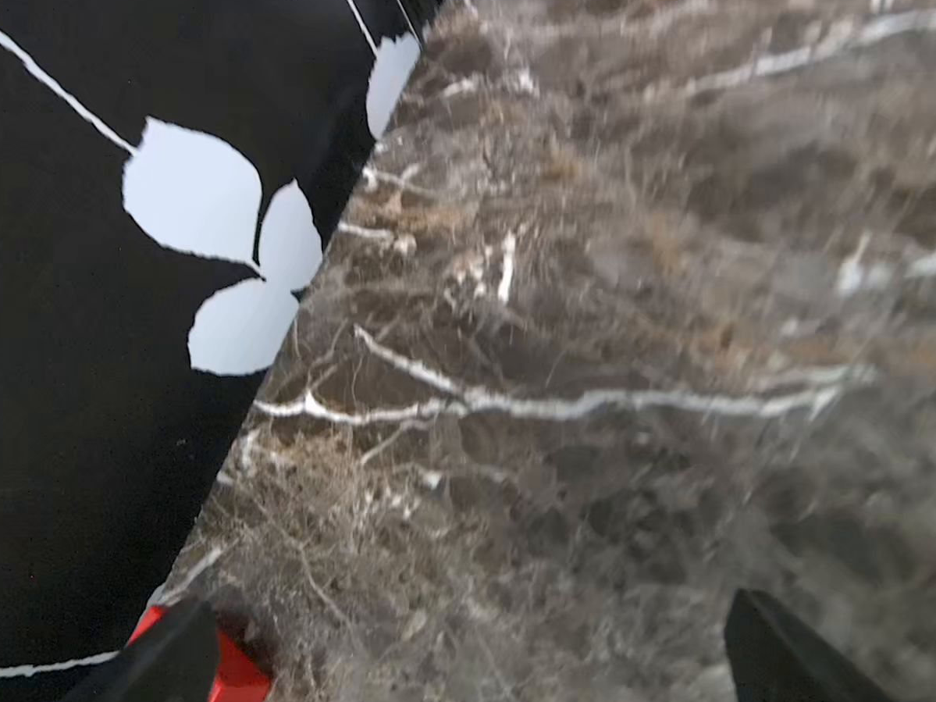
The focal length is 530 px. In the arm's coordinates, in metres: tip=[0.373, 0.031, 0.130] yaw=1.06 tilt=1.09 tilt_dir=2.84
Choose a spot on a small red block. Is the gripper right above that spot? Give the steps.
Small red block: pixel (240, 688)
Spot straight below the gripper: (586, 651)
Error right in the picture: about -0.139 m
Error up in the picture: about -0.010 m
Picture right, in the arm's axes = (cos(yaw), sin(yaw)) = (cos(1.06), sin(1.06)) = (0.489, 0.872)
Picture up, in the arm's axes = (-sin(yaw), cos(yaw)) = (-0.872, 0.489)
Move = error right * picture right + error up * picture up = -0.139 * (0.489, 0.872) + (-0.010) * (-0.872, 0.489) = (-0.059, -0.126) m
Goal = tip + move = (0.373, 0.031) + (-0.059, -0.126) = (0.314, -0.095) m
Distance to move = sqrt((-0.059)^2 + (-0.126)^2) = 0.139 m
Lined up (within 0.02 m)? 0.139 >= 0.02, so no
